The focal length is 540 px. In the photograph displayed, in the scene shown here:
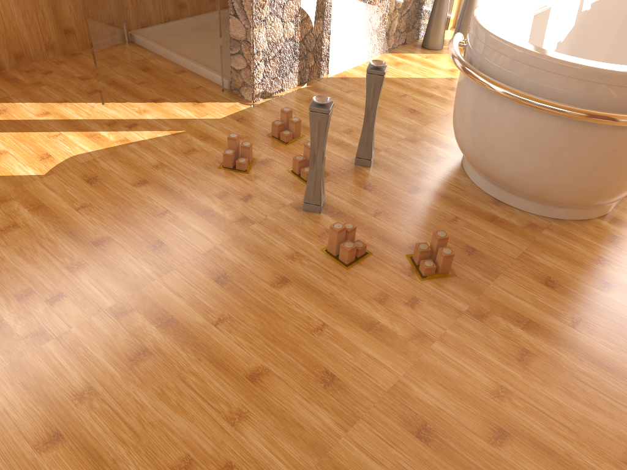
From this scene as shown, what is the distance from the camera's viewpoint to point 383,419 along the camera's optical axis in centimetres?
149

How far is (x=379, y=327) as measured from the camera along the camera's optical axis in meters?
1.75

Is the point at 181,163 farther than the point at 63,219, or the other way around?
the point at 181,163

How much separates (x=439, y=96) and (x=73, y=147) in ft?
6.57

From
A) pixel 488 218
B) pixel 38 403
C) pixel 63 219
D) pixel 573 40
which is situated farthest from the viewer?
pixel 573 40

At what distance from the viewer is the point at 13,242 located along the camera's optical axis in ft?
6.43

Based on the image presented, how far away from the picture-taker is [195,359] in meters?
1.61

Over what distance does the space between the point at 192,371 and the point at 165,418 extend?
0.16 metres

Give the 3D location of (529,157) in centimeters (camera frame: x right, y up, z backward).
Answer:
(81, 29, -204)

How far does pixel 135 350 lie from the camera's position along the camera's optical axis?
1.62m

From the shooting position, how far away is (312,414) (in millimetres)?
1492

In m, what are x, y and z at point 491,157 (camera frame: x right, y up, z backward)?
(0.71, 0.31, -2.16)

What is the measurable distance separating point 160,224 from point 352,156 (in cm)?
97

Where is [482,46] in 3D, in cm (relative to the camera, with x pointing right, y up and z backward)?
(63, 70, -202)

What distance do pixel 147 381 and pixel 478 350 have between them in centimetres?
100

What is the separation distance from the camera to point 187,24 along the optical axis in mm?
3783

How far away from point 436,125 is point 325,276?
53.4 inches

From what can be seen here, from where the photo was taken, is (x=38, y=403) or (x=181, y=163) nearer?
(x=38, y=403)

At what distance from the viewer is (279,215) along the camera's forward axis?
86.0 inches

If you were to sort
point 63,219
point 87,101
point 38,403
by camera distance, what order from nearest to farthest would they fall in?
point 38,403
point 63,219
point 87,101

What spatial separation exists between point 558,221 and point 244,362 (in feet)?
4.81

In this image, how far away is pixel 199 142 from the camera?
102 inches

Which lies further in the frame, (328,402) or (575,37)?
(575,37)
